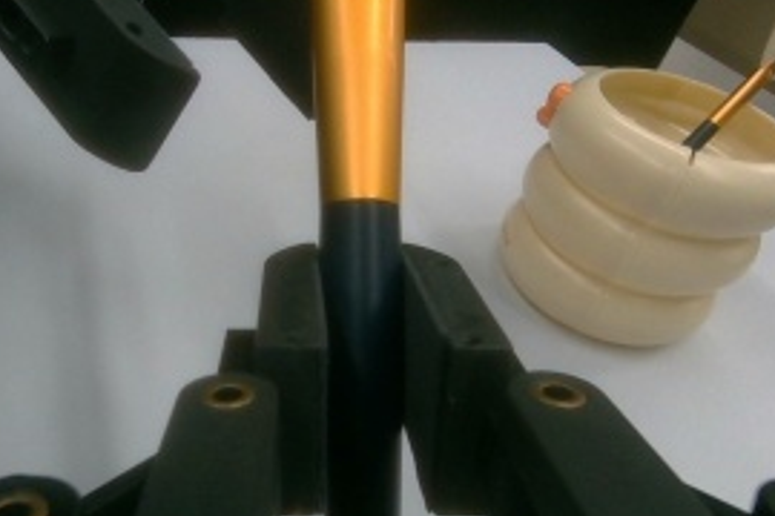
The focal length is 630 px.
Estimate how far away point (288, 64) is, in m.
0.16
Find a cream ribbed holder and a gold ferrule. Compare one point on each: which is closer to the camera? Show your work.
Cream ribbed holder: pixel (635, 225), depth ≈ 24.9 cm
Gold ferrule: pixel (351, 32), depth ≈ 8.8 cm
Depths: 8.8 < 24.9
Closer to the camera: gold ferrule
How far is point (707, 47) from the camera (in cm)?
137.6
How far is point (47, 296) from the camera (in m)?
0.26
